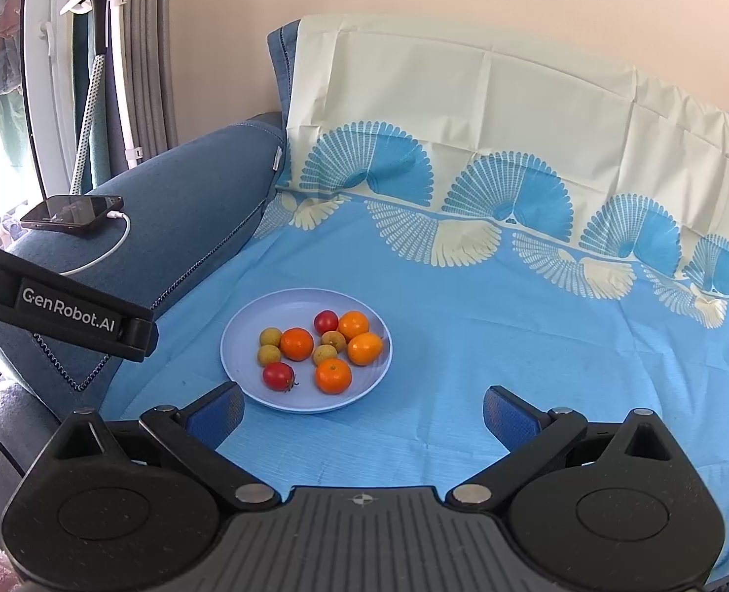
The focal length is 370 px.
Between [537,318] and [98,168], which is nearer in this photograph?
[537,318]

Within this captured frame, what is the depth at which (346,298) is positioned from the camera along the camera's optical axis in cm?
47.1

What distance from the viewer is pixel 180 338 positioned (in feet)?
1.350

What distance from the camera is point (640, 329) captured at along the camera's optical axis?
0.477m

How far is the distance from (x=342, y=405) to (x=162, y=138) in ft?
3.206

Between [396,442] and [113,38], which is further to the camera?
[113,38]

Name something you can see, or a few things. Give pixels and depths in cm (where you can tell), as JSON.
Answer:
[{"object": "window", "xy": [48, 93]}, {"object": "pale blue plate", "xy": [250, 325], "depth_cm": 43.2}]

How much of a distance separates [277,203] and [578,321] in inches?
23.04

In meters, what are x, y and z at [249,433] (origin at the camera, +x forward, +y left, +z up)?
(0.328, 0.111, -0.132)

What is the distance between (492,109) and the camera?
1.975 feet

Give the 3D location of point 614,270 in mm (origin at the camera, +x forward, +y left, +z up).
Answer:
(594, -481, 50)

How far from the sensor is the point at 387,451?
32.8cm

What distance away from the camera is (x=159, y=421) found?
79 mm

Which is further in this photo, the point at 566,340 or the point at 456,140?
the point at 456,140

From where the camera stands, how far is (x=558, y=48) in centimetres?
52.0

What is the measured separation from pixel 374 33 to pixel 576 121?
427 mm

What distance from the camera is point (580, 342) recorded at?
458mm

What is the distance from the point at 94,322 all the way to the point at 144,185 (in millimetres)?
428
